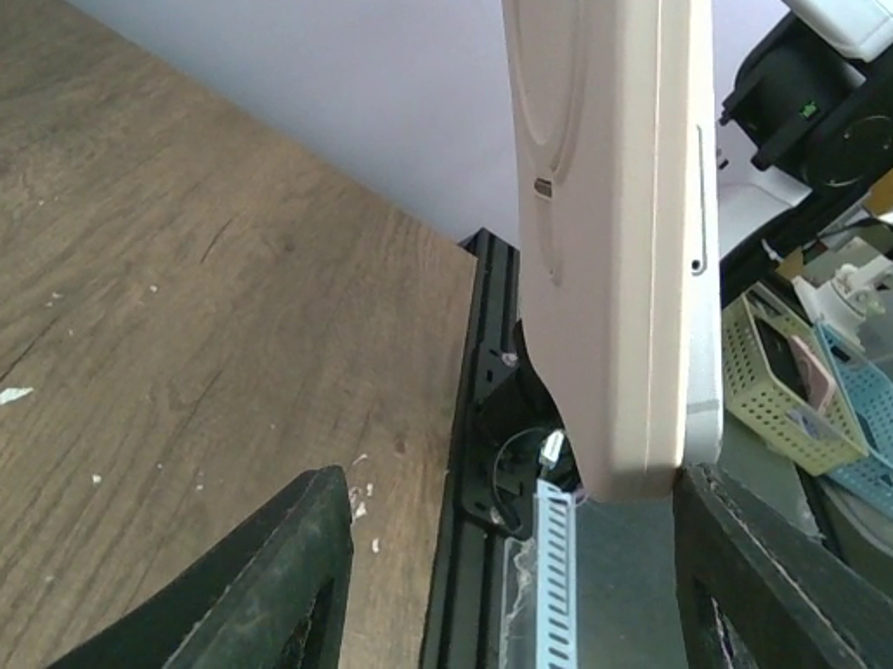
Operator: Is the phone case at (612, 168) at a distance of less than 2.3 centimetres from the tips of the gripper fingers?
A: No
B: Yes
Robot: A
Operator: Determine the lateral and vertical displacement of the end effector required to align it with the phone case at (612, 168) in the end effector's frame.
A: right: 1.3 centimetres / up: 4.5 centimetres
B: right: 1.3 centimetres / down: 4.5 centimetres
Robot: A
